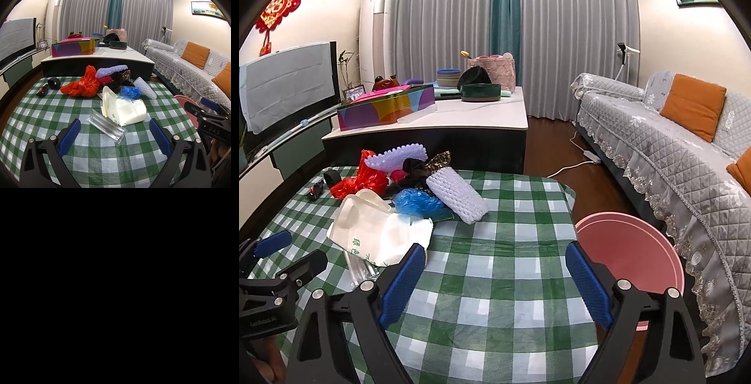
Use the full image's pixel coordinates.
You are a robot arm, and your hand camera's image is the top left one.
spatial distance the blue plastic bag at [131, 92] to the white paper bag at [125, 110] (cm) = 5
lens-to-blue plastic bag at [131, 92] distance (cm) = 24
3D dist the small dark wrapper at [42, 90] to the red plastic bag at [83, 85] (cm) = 18
